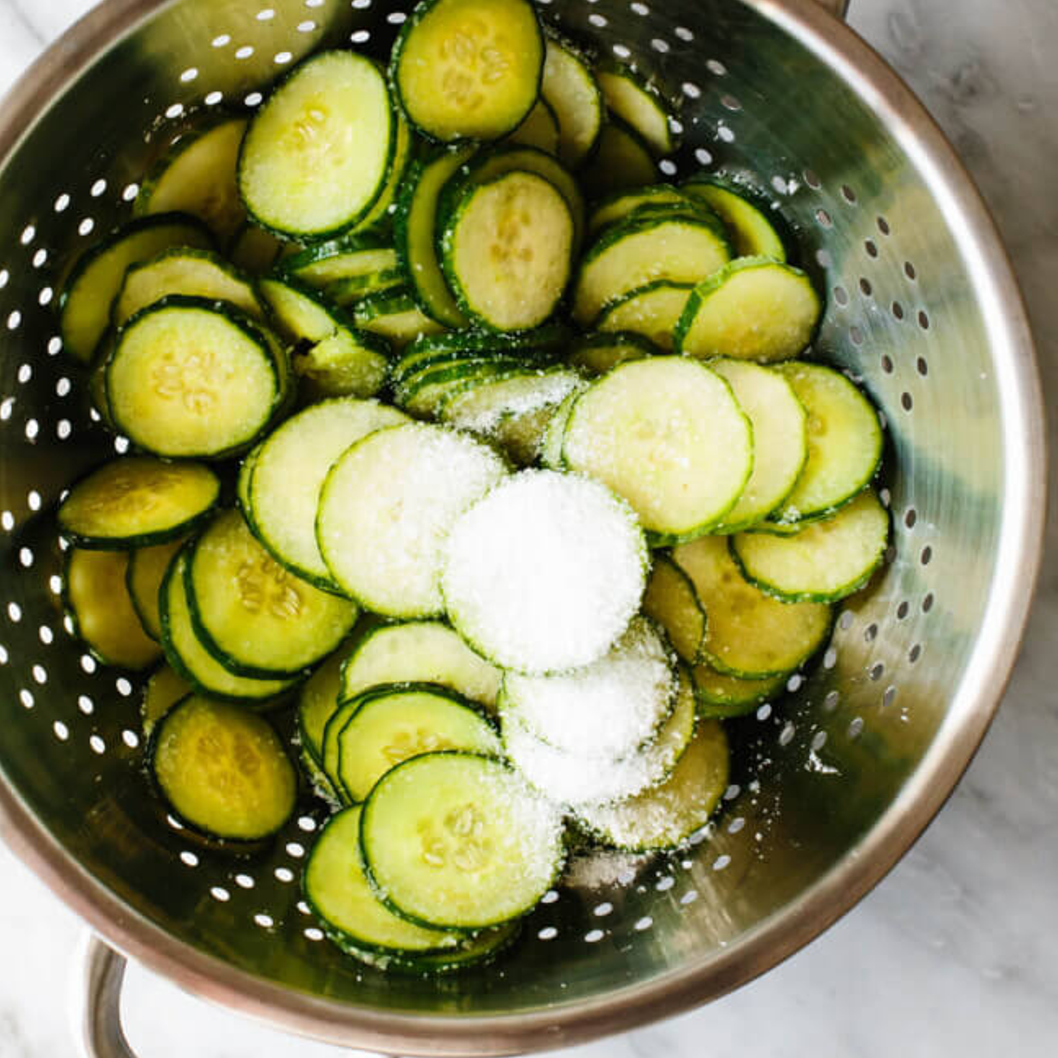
The estimated length of the sliced cucumber at (370, 913) is 2 inches.
The range from the camera to the sliced cucumber at (370, 913) is 18 inches.
